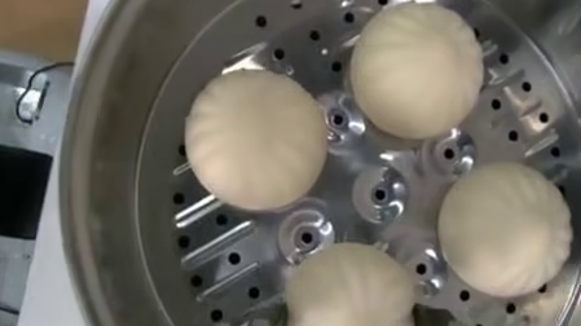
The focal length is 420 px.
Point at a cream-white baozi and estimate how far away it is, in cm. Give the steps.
Pixel: (505, 232)
Opposite edges: (469, 174), (540, 285)
Span in the image = √((540 - 469)² + (285 - 174)²) = 132 px
True span ≈ 6.9 cm
Distance from the camera = focal length · true span / span in the image = 420 · 6.9 / 132 = 22.0 cm
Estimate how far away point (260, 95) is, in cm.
21.0
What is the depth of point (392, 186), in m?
0.250
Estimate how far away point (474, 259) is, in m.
0.229
